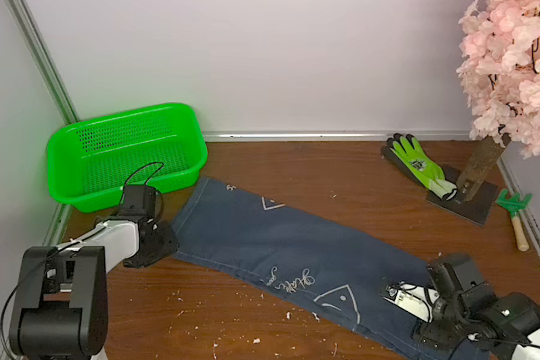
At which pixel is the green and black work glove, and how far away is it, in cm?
(437, 180), 110.4 cm
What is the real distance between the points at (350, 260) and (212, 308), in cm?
31.4
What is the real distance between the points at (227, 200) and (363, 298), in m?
0.40
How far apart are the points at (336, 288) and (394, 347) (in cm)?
15.6
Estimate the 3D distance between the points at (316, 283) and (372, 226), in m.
0.21
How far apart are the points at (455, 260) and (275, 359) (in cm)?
41.6
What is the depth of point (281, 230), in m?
1.04
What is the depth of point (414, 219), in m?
1.06
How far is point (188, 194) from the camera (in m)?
1.10
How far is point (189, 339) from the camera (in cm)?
88.0
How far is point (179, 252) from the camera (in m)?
0.99
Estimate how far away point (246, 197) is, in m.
1.09
